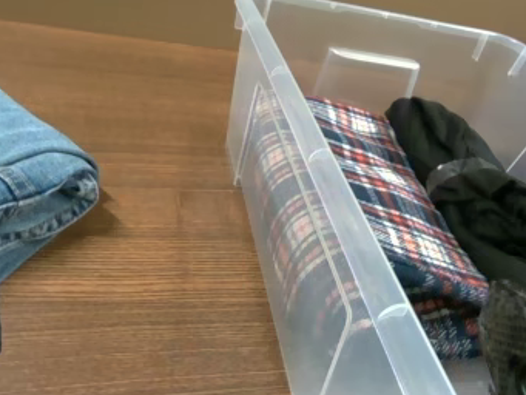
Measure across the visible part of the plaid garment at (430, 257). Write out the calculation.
Real size ~ 21.2 cm
Opposite edges: (351, 107), (479, 351)
Size in the image = sqrt((479 - 351)**2 + (351 - 107)**2) = 276 px
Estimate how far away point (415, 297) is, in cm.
29.2
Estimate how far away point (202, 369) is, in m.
0.266
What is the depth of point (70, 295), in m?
0.285
